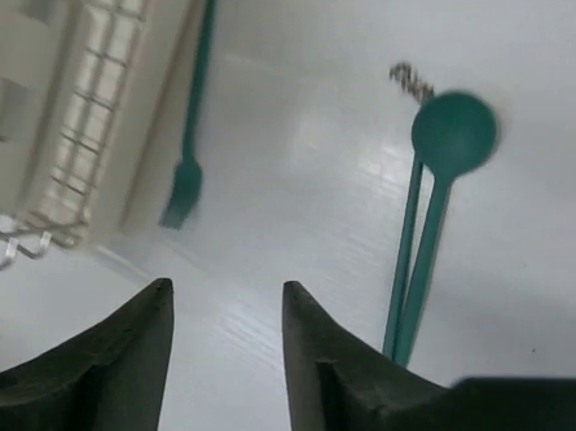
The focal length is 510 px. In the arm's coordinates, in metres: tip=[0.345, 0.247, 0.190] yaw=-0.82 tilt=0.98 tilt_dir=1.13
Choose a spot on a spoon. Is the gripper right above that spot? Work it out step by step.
Spoon: at (454, 126)
Spot straight below the gripper: (380, 260)
Offset right in the image ≈ 0.043 m
Offset up in the image ≈ 0.072 m
Image right, in the arm's axes = (cos(yaw), sin(yaw)) = (cos(-0.82), sin(-0.82)) = (0.682, -0.731)
Image up, in the arm's axes = (-sin(yaw), cos(yaw)) = (0.731, 0.682)
Move = offset right · image right + offset up · image up = 0.043 · (0.682, -0.731) + 0.072 · (0.731, 0.682) = (0.082, 0.018) m
Goal = tip + move = (0.345, 0.247) + (0.082, 0.018) = (0.427, 0.265) m
Distance to move = √(0.082² + 0.018²) = 0.084 m
Lined up (within 0.02 m)? 0.084 ≥ 0.02, so no
